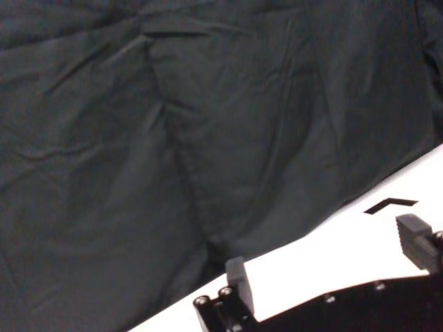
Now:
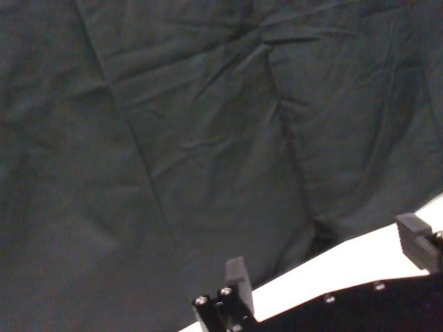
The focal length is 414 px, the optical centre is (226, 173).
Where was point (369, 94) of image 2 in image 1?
[264, 101]
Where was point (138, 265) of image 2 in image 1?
out of view
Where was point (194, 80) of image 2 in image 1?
[44, 71]
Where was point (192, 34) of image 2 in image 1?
[41, 13]
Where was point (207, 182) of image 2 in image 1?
[65, 201]
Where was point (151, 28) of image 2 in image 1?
out of view
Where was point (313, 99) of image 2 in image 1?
[202, 103]
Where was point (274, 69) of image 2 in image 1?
[156, 66]
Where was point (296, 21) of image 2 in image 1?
[181, 11]
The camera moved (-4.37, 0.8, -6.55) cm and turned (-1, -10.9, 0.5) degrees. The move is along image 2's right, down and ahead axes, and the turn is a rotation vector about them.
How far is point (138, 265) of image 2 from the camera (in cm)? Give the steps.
In image 1: out of view, so can't triangulate
Estimated depth ≈ 40.8 cm
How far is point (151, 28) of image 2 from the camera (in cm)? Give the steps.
In image 1: out of view, so can't triangulate
Estimated depth ≈ 37.0 cm
